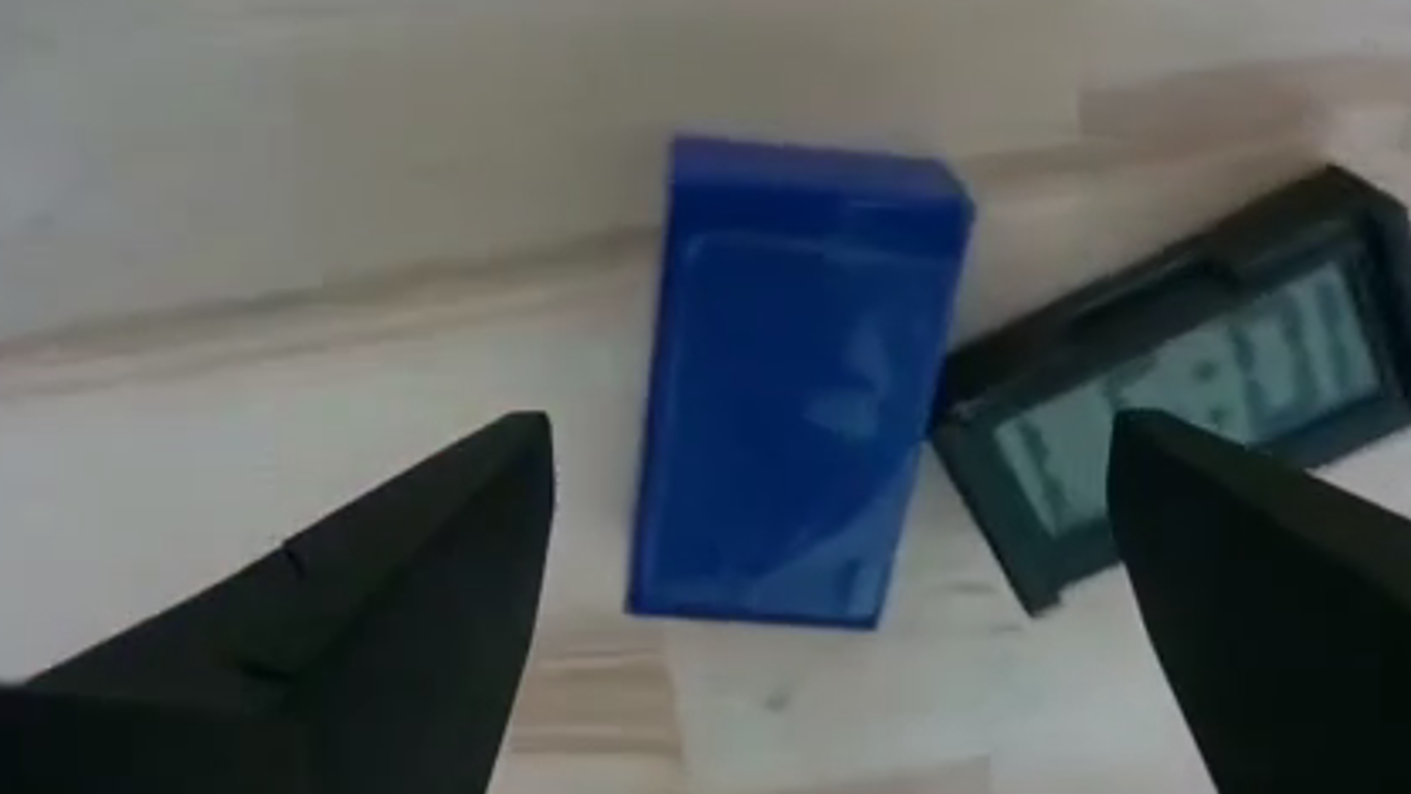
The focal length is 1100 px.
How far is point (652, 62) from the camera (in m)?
0.125
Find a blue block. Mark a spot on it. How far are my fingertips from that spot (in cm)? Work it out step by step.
Where the fingertips would meet: pixel (840, 449), depth ≈ 11.0 cm
Blue block: pixel (815, 242), depth ≈ 11.8 cm
Ahead = object depth − fingertip depth = 11.8 − 11.0 = 0.8 cm
Right of the fingertips ≈ -0.2 cm
Down from the fingertips ≈ -2.1 cm
Total distance = √(ahead² + right² + down²) = √(0.8² + (-0.2)² + (-2.1)²) = 2.3 cm
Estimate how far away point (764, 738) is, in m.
0.171
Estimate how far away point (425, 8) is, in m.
0.121
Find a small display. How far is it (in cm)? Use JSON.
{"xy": [1266, 368], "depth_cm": 13.2}
